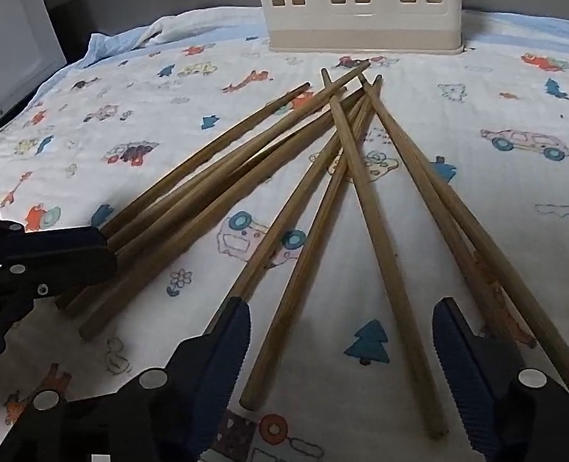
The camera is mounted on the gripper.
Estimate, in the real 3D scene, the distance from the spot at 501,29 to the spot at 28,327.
0.470 meters.

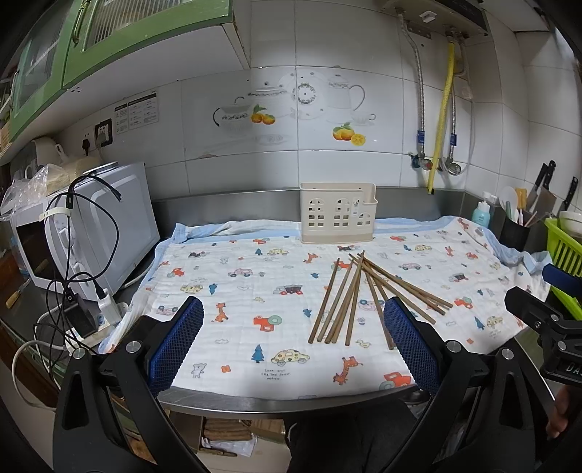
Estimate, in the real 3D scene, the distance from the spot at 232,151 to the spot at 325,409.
0.618 meters.

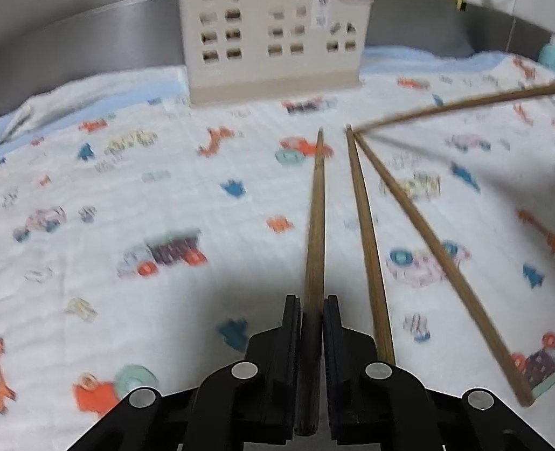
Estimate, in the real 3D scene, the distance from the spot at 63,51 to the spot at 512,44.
0.786 meters.

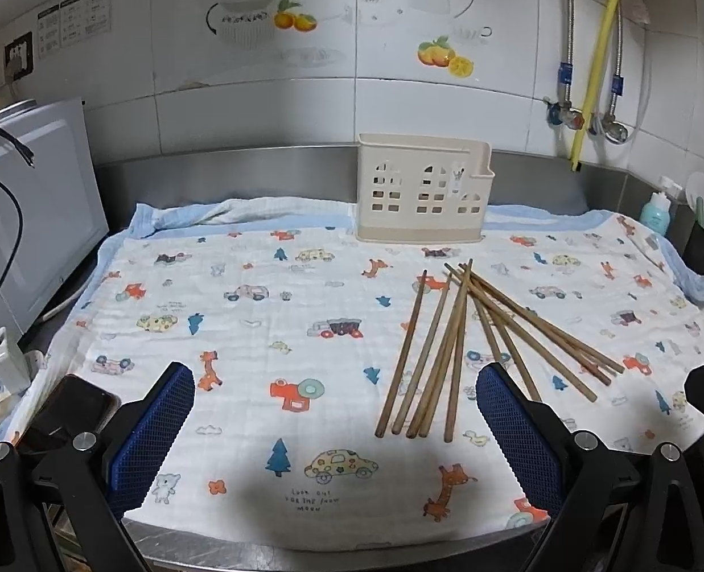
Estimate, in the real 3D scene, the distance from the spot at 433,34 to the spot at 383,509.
0.611 meters.

